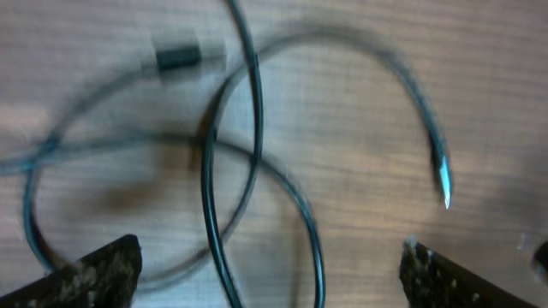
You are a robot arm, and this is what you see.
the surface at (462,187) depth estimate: 186 millimetres
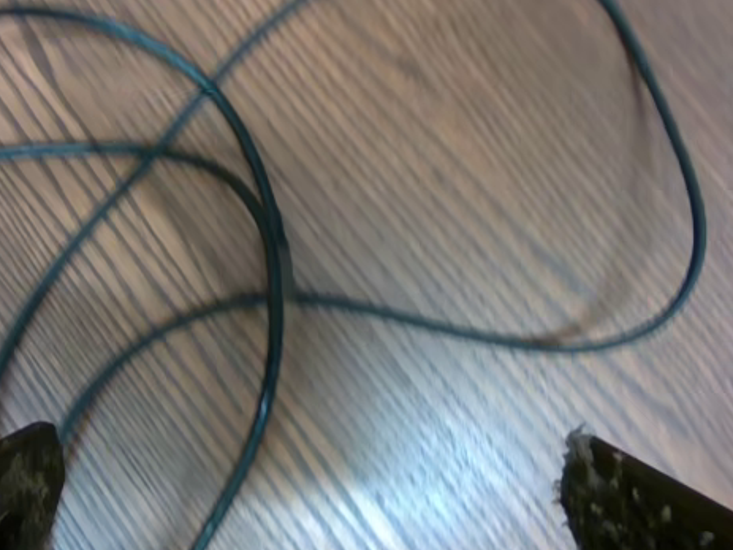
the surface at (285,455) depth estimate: 193 millimetres
